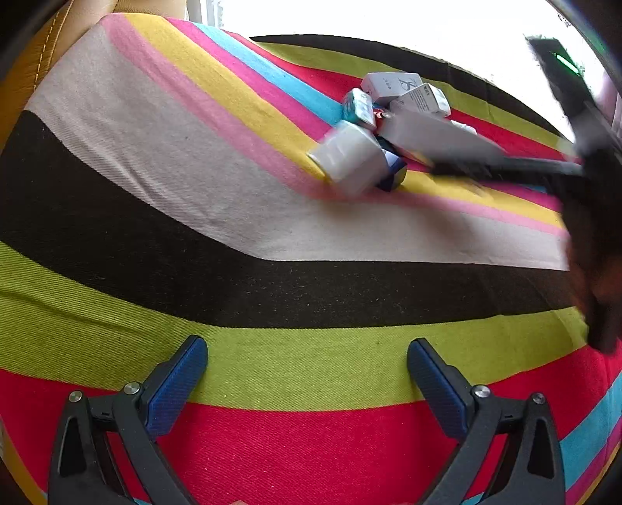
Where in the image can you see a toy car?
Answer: no toy car visible
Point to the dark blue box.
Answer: (x=394, y=175)
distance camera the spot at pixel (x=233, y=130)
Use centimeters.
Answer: 13.4 cm
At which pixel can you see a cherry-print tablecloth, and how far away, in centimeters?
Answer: no cherry-print tablecloth visible
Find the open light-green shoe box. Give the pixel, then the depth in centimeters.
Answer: can't see any open light-green shoe box
